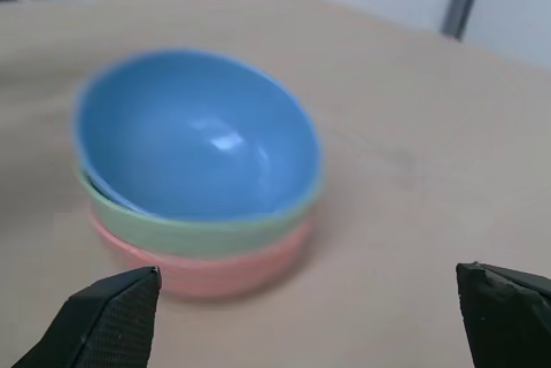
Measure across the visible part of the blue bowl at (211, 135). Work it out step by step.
Physical span ≈ 13.3 cm
Opposite edges: (77, 135), (316, 135)
Span in pixels = 316 - 77 = 239 px
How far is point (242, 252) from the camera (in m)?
0.23
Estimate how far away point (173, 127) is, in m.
0.28
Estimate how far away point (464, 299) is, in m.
0.10
